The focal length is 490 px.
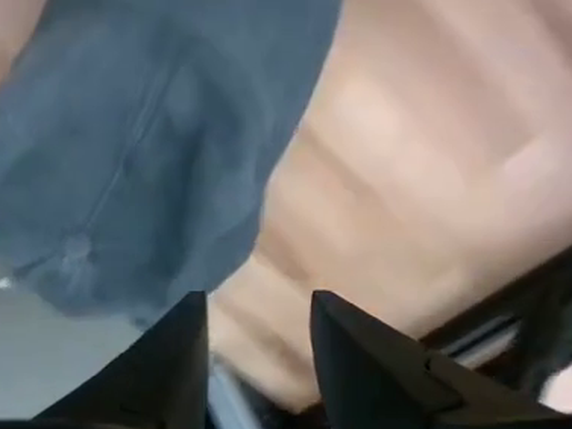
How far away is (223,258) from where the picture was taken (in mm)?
284

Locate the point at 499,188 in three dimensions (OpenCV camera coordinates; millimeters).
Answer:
(131, -16, 326)

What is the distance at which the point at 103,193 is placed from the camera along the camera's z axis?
27.0cm

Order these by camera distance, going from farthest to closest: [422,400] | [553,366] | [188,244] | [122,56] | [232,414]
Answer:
[232,414]
[553,366]
[188,244]
[122,56]
[422,400]

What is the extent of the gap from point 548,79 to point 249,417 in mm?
305

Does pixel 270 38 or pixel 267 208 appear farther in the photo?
pixel 267 208

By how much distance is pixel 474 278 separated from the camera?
36.0cm

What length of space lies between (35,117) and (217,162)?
3.77 inches

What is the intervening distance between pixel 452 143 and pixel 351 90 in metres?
0.07

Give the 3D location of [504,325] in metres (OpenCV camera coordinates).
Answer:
(0.153, 0.079, 0.368)

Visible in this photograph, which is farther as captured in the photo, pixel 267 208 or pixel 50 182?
pixel 267 208

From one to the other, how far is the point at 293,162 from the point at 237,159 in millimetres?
69

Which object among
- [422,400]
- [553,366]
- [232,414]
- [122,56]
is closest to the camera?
[422,400]

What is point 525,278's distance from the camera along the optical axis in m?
0.36

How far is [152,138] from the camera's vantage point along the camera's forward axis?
0.26 m

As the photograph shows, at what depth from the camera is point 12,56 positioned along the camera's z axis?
0.28m

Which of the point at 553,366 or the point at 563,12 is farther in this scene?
the point at 553,366

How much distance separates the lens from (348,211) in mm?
334

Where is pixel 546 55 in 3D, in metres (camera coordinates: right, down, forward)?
(0.138, -0.085, 0.286)

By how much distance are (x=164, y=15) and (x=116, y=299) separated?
0.510 feet

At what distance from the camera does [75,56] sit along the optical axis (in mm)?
227

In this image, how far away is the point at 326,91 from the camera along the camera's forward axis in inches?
11.58

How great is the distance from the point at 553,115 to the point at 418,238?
0.344 feet
